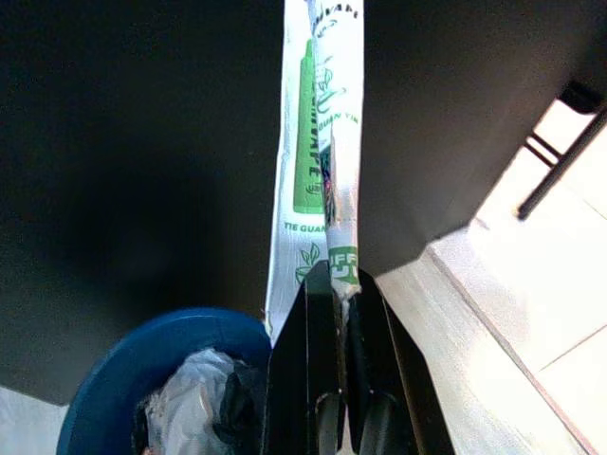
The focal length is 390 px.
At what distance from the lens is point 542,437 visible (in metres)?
0.692

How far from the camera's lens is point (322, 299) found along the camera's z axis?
3.14 inches

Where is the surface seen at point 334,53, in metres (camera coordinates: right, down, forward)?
(0.007, -0.041, 0.093)

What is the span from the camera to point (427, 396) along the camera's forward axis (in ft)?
0.223

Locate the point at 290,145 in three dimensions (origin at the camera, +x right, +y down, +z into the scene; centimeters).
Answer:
(-0.5, -2.7, 13.4)

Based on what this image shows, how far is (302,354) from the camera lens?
0.234ft

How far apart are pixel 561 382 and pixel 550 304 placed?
0.545ft

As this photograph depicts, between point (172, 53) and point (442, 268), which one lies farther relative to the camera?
point (442, 268)

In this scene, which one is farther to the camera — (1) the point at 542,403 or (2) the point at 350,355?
(1) the point at 542,403

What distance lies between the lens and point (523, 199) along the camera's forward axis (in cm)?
100.3

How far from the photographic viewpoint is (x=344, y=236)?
0.082m

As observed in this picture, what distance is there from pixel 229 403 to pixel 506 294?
644 millimetres

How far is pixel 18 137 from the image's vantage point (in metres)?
0.286

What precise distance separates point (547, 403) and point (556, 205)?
0.521 meters

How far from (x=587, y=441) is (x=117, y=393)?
0.798 m

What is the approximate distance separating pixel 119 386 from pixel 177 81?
0.440 m

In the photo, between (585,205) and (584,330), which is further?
(585,205)

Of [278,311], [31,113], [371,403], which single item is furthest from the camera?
[31,113]

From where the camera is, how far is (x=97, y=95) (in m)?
0.285

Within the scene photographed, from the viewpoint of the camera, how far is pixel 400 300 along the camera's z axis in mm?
824

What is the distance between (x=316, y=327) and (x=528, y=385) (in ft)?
2.767

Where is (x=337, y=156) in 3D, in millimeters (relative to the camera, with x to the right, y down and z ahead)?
(7, -15, 86)

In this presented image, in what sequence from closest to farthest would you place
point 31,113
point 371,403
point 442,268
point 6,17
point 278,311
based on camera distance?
point 371,403 → point 278,311 → point 6,17 → point 31,113 → point 442,268
